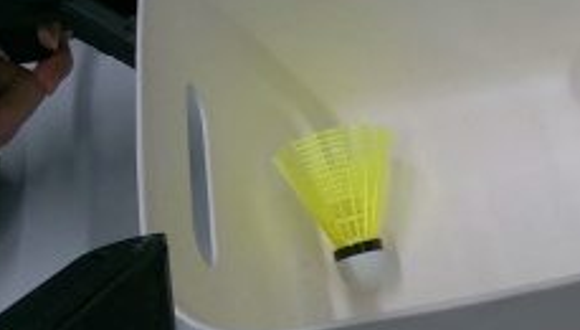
**What's the 3D distance the spot at x=100, y=64 to the yellow shuttlecock near x=345, y=194? Use a full sentence.**
Between the spot at x=100, y=64 and the yellow shuttlecock near x=345, y=194, the distance is 22.6 cm.

**What's the 3D distance the spot at x=365, y=82 to the spot at x=414, y=67? Use a full sentence.**
Between the spot at x=365, y=82 and the spot at x=414, y=67, the distance is 3.0 cm.

**What's the 3D distance the spot at x=353, y=1 to the spot at x=502, y=107? Use a full sentence.**
Between the spot at x=353, y=1 and the spot at x=502, y=107, the distance is 12.1 cm.

**What's the 3D distance the spot at x=97, y=262 to the spot at x=401, y=298? Use a full sentence.**
Between the spot at x=97, y=262 and the spot at x=401, y=298, the distance is 23.0 cm.

**Find the distance between the yellow shuttlecock near x=345, y=194 and the camera. Use a full sentence.**
The yellow shuttlecock near x=345, y=194 appears at a camera distance of 27.7 cm.

**depth from camera for the spot at x=502, y=107
Use a full sentence.**
The depth of the spot at x=502, y=107 is 33.5 cm.

